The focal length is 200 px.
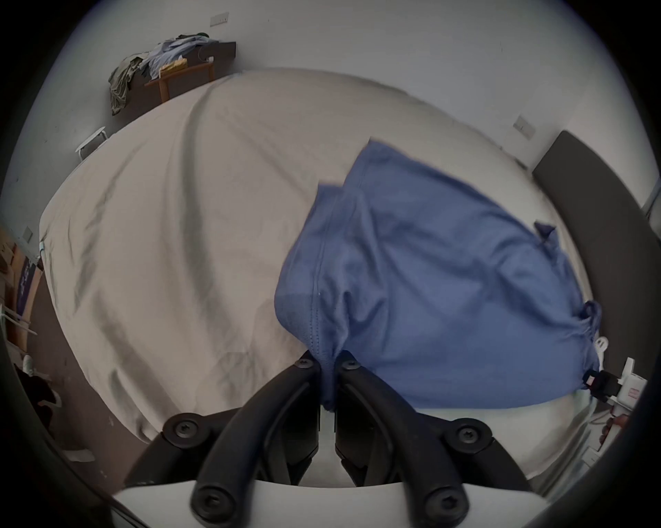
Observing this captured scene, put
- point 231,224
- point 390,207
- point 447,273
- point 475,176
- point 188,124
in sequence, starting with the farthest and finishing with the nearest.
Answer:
point 475,176 > point 188,124 > point 390,207 > point 447,273 > point 231,224

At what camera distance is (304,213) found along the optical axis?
188 millimetres

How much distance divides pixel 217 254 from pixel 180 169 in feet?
0.502

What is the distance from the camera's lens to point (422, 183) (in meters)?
0.250

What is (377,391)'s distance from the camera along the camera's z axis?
0.066 m

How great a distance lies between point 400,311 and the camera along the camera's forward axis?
167 millimetres

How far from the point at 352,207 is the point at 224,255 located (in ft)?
0.437

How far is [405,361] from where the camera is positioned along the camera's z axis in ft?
0.490

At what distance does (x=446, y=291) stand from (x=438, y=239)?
0.061m

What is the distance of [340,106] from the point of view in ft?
1.283

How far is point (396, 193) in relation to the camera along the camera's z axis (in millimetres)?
228

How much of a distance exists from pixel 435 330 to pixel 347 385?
0.129 metres

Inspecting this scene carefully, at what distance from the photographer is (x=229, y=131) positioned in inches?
9.94

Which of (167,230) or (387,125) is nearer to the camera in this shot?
(167,230)

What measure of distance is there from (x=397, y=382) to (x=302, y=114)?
0.462 meters

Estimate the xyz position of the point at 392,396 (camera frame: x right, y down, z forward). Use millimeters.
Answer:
(24, 51, 62)

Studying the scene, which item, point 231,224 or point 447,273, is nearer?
point 231,224

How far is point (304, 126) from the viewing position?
11.29 inches

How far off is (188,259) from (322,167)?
18.4 cm

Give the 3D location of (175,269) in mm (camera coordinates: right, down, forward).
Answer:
(-136, 4, 137)

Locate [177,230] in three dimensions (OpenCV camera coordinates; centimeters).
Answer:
(-14.9, -3.3, 15.0)

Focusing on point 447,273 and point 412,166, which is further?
point 412,166

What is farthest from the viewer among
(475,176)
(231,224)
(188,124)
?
(475,176)
